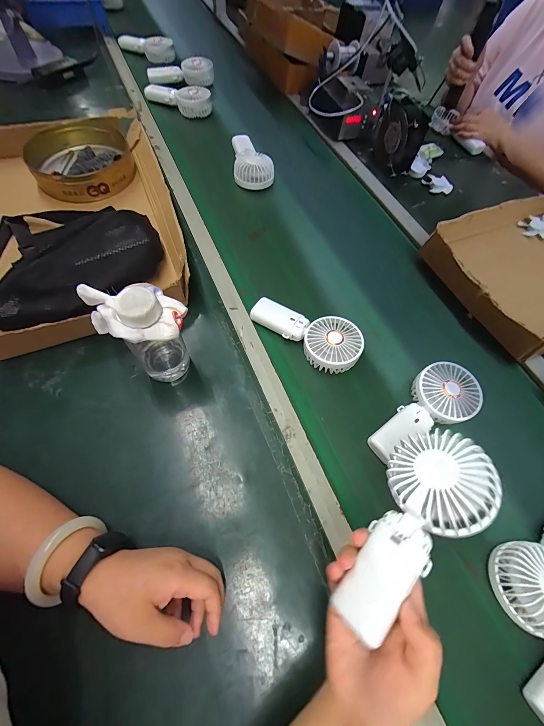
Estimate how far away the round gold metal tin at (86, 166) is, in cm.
59.5
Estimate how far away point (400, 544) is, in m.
0.235
